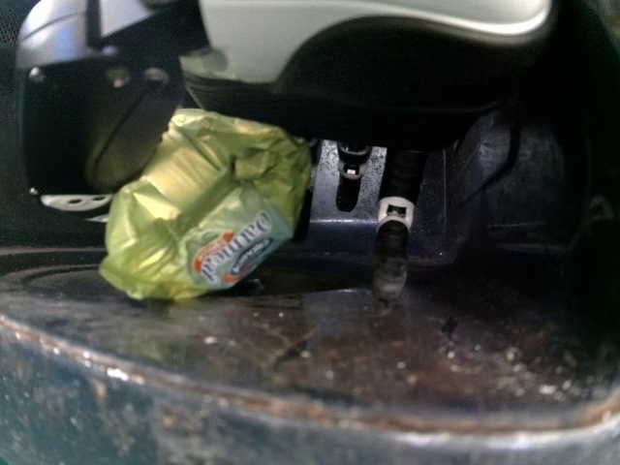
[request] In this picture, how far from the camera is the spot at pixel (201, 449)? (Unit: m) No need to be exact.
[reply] 0.04 m
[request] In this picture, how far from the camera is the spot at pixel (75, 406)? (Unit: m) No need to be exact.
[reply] 0.04 m
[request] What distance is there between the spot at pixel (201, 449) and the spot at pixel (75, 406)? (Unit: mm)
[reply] 23 mm
